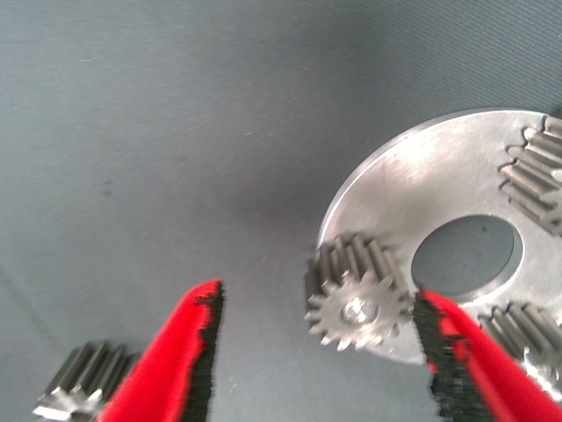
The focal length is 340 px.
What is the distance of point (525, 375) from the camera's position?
0.063 meters

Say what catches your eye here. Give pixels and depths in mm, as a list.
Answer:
- disc (414, 176): 140 mm

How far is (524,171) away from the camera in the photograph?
0.429 feet

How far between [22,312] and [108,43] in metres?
0.153

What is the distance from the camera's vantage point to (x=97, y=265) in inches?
6.67

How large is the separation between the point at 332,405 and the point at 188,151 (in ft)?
0.616

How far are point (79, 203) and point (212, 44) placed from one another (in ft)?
0.302

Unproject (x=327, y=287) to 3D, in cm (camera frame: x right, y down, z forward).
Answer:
(1.6, 2.8, 13.6)

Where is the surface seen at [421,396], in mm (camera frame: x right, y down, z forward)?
(88, 118, 222)

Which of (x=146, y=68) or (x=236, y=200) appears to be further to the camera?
(x=236, y=200)

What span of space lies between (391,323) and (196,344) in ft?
0.319

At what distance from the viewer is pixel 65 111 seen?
5.31 inches

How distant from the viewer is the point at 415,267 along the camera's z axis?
169mm

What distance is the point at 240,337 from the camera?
7.62 inches

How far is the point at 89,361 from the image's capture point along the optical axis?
192mm

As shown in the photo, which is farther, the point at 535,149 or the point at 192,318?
the point at 535,149

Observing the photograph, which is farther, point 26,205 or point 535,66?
point 26,205

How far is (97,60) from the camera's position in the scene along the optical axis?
4.99 inches
